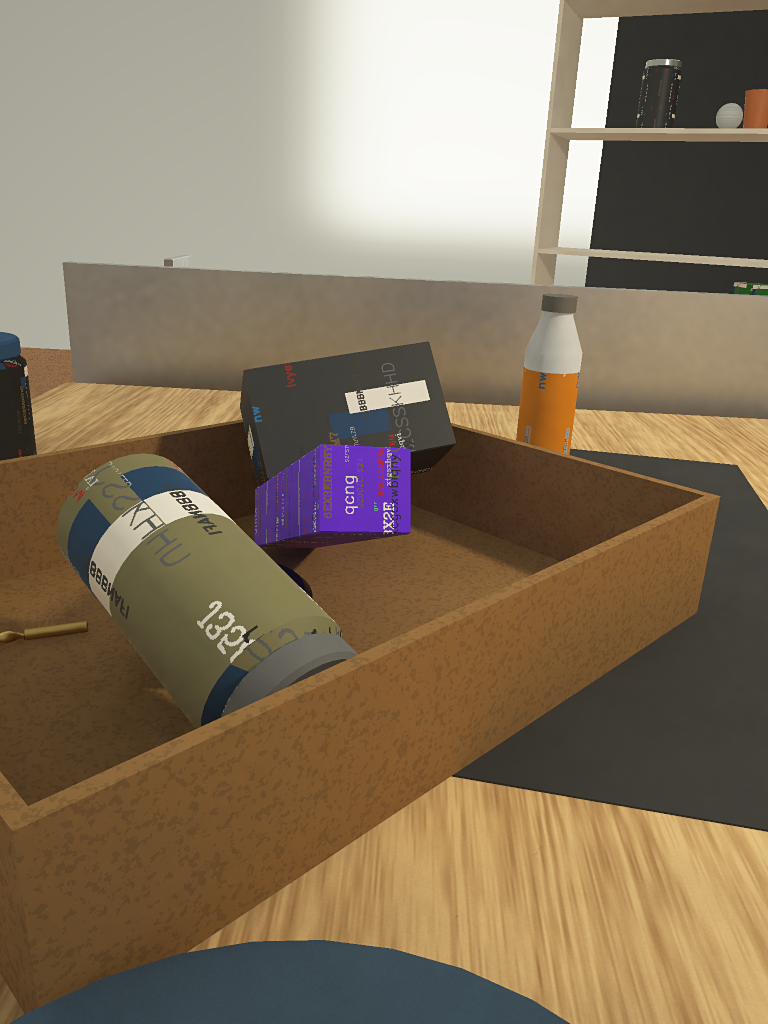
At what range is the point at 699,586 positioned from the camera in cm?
48.2

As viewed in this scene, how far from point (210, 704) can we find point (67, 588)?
230mm

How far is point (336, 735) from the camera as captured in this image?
0.28m

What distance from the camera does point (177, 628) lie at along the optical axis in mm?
301

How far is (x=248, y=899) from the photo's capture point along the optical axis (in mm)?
269

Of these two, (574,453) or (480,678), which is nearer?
(480,678)

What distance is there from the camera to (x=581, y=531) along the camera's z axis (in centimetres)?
53.1

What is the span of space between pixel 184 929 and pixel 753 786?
236 mm

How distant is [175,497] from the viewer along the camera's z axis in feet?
1.12

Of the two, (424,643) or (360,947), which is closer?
(360,947)

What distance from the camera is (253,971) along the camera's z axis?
0.760 feet

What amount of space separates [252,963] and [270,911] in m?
0.04

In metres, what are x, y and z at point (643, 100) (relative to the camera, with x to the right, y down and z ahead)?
(0.616, -0.977, 1.920)

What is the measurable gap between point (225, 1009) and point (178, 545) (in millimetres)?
162

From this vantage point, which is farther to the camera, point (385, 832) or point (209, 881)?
point (385, 832)

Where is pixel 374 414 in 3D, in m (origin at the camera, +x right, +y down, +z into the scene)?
(-0.006, -0.062, 0.516)

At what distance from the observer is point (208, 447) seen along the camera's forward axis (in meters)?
0.56
